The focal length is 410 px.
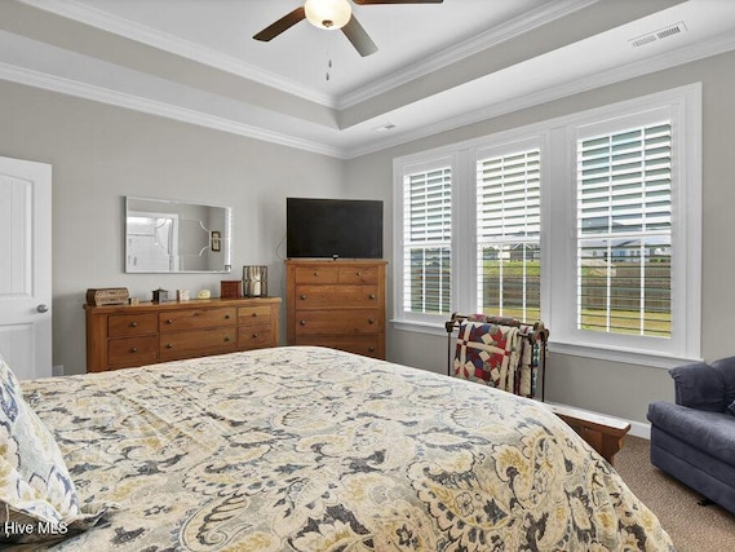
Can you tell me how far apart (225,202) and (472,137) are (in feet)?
8.48

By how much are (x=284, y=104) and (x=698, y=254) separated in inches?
142

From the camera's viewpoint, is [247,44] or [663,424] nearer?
[663,424]

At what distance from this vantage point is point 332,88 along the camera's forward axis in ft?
13.4

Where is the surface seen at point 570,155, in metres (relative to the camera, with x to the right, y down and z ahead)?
(1.68, -0.99, 3.44)

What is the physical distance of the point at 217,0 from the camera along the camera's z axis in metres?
2.73

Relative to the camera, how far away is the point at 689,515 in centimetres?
212

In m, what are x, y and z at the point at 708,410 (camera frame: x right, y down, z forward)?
(1.98, 0.78, 2.42)

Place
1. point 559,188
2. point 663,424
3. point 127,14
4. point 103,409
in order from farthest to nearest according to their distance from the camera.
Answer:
point 559,188, point 127,14, point 663,424, point 103,409

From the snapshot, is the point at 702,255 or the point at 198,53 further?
the point at 198,53

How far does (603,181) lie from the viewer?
3.27 metres

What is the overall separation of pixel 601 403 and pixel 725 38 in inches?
105

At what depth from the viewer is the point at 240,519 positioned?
2.52 feet

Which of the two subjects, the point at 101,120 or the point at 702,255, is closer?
the point at 702,255

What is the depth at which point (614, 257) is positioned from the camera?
10.6 feet

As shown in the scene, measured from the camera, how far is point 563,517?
1148 mm

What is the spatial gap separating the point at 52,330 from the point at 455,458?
3530 millimetres

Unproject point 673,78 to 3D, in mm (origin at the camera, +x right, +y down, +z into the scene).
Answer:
(2169, -1401, 2953)

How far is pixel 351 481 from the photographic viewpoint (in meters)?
0.91

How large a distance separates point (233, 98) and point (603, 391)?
3928 millimetres

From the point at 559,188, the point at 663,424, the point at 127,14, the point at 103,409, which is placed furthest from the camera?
the point at 559,188

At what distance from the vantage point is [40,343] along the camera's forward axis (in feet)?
10.2

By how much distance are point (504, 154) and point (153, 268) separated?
342 centimetres
